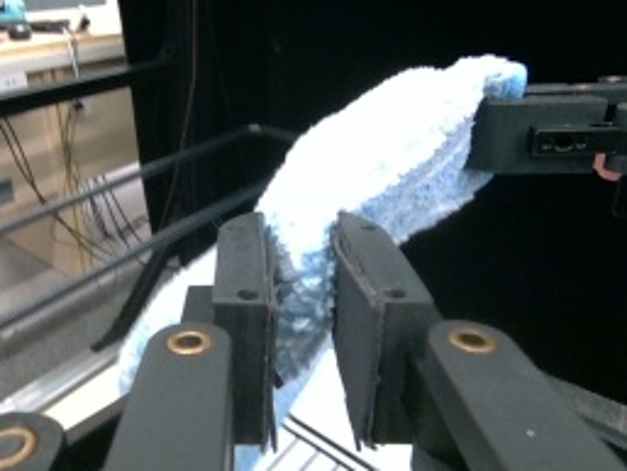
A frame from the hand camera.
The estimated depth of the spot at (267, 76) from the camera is 1.3 metres.
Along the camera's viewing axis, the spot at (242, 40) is 1.3 metres out.
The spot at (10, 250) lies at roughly 1.8 metres from the camera.
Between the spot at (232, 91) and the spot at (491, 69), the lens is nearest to the spot at (491, 69).
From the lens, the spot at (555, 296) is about 1.2 metres away.
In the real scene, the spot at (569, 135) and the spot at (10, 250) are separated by 2.0 metres, point to point.
